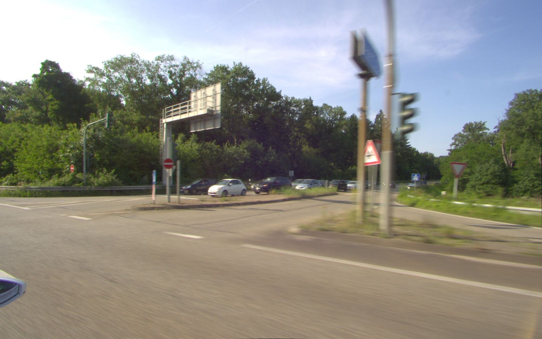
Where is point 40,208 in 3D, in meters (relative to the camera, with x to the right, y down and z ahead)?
(-10.66, 1.51, 12.80)

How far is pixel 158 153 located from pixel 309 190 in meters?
16.6

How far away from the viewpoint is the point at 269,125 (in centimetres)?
6248

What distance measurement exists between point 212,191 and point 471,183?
78386 mm

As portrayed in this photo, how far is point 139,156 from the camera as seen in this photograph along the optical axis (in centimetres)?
2910

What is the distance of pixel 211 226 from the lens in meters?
9.20

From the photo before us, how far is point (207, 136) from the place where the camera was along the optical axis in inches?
1948

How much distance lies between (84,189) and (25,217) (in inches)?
588

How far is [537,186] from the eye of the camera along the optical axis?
65631mm

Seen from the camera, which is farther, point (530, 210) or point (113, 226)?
point (530, 210)

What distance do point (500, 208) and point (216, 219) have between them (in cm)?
1380

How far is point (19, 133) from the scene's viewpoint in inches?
1430

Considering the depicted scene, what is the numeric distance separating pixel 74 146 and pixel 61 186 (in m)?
4.83

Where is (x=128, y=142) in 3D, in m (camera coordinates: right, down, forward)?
(-14.03, -3.04, 27.31)

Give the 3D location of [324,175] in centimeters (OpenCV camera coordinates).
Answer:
(1137, 12, 5944)

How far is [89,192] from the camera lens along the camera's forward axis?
77.4 ft

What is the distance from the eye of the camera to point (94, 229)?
821 cm

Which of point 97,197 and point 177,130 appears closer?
point 97,197

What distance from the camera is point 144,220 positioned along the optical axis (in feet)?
33.3

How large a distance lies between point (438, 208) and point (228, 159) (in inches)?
1137

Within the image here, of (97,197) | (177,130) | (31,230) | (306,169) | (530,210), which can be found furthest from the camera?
(306,169)

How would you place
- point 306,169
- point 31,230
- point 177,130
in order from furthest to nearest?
point 306,169 → point 177,130 → point 31,230
